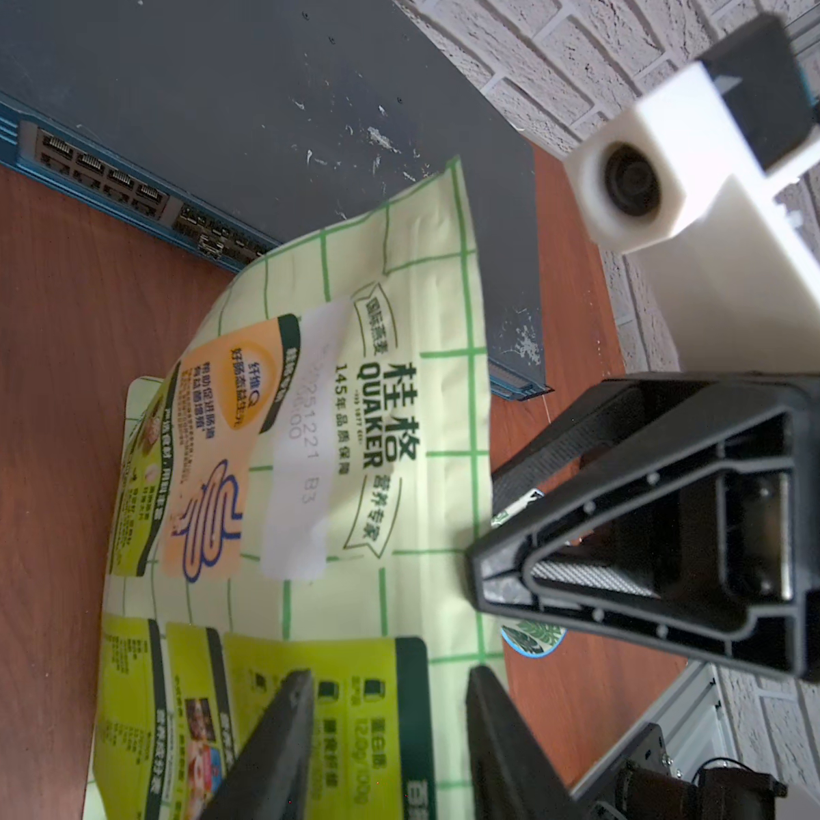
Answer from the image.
I'd like to know the vertical offset, gripper frame, from my fingers' line to the dark grey network switch at <244, 142>.
up 0.104 m

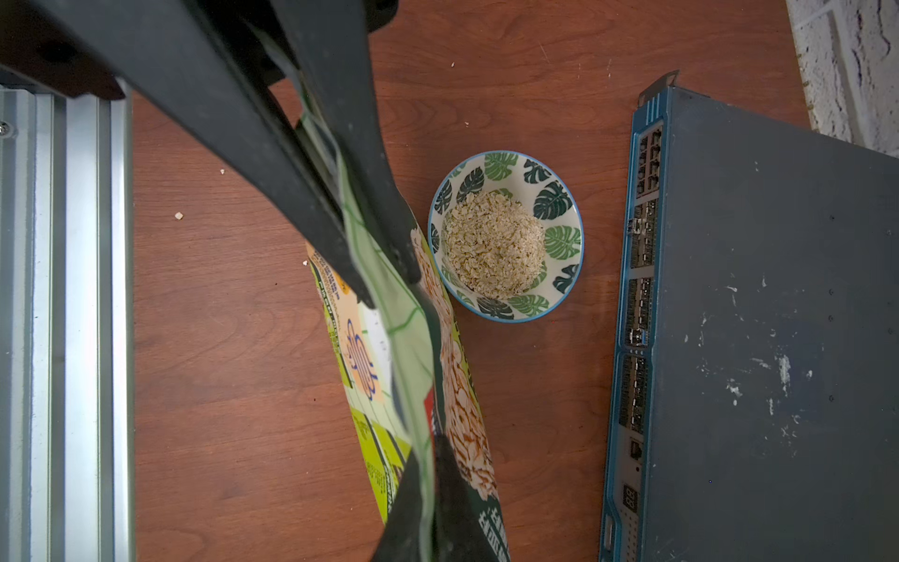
I'd like to know the vertical offset, gripper frame, from my fingers' line to the breakfast bowl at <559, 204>.
up 0.022 m

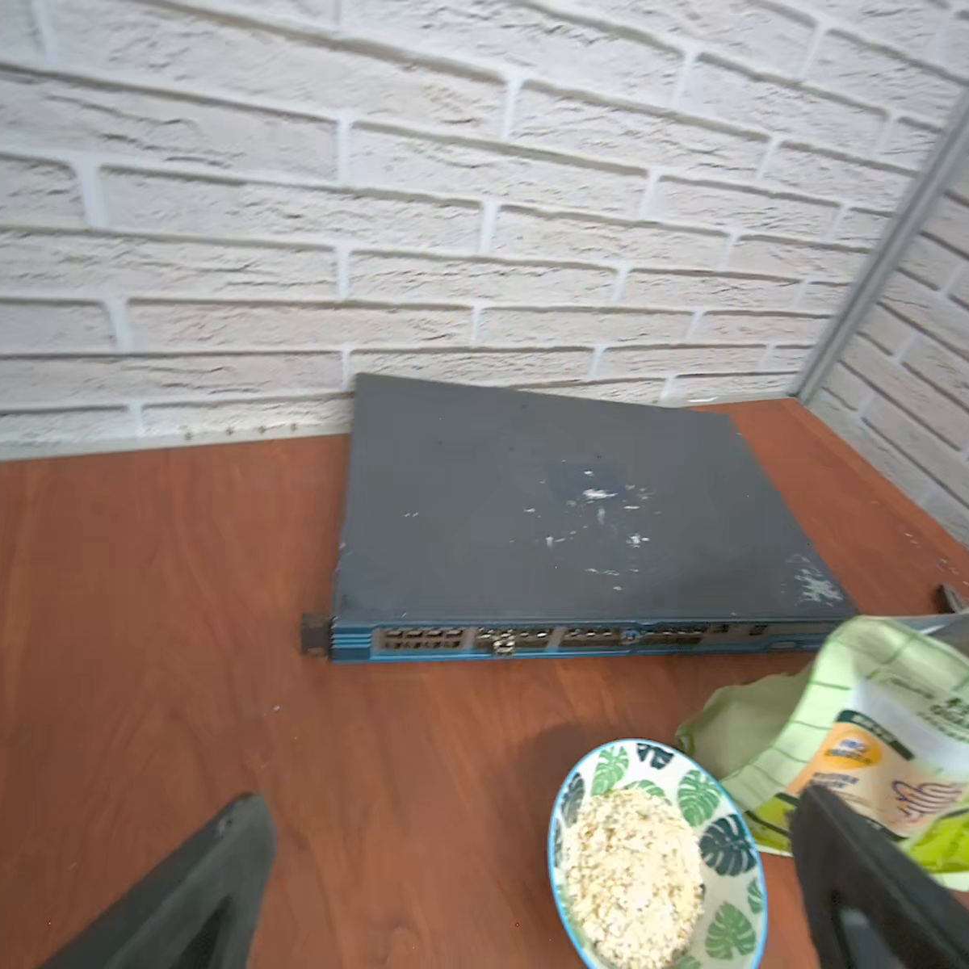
I'd like to know the vertical offset, gripper frame, from my fingers' line to the breakfast bowl at <715, 811>.
down 0.212 m

